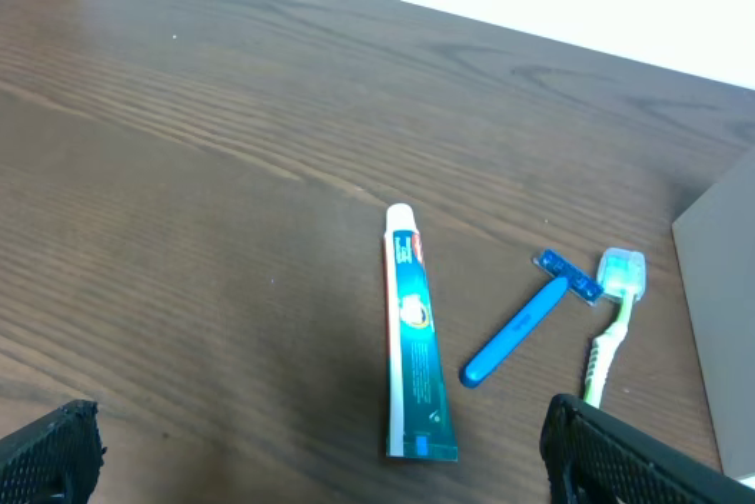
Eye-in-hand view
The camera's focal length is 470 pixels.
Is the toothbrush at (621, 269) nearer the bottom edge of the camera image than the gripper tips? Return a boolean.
false

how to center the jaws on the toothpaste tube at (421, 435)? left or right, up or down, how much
0.050 meters to the right / 0.091 meters down

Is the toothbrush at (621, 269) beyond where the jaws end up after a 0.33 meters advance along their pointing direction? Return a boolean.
false

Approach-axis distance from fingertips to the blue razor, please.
0.174 meters

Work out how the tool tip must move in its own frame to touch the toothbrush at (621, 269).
0.189 meters to the right / 0.057 meters down / 0.179 meters forward

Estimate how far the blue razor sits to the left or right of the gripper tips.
0.157 meters to the right

